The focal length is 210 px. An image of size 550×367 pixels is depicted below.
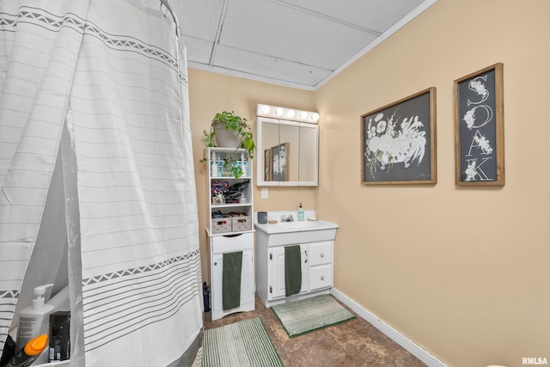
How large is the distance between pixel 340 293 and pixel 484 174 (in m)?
1.68

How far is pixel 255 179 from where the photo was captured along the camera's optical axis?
245cm

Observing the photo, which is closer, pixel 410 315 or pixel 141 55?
pixel 141 55

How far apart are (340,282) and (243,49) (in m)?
2.54

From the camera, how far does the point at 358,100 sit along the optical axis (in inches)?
79.4

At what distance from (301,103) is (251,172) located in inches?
47.8

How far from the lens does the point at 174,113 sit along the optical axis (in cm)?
67

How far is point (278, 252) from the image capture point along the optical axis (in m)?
2.09

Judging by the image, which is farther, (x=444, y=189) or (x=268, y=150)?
(x=268, y=150)

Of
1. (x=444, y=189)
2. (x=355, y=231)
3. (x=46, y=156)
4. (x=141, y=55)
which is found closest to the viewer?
(x=46, y=156)

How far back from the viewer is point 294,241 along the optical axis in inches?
84.4

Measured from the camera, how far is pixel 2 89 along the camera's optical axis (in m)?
0.50

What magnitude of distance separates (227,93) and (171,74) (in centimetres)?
179

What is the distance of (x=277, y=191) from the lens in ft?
8.34

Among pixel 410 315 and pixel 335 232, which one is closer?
pixel 410 315

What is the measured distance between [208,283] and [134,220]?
6.46 ft

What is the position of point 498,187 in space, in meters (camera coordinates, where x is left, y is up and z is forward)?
(-1.19, -0.02, 1.12)

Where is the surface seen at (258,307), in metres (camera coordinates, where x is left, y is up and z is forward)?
(0.17, -1.27, 2.13)

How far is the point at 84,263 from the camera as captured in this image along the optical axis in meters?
0.48

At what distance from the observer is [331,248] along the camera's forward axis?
2320mm

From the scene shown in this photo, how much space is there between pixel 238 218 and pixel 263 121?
1.14 metres

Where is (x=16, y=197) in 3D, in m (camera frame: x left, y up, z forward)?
(0.56, -0.03, 0.45)

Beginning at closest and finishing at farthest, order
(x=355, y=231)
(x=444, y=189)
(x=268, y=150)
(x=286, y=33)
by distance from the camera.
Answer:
(x=444, y=189) → (x=286, y=33) → (x=355, y=231) → (x=268, y=150)
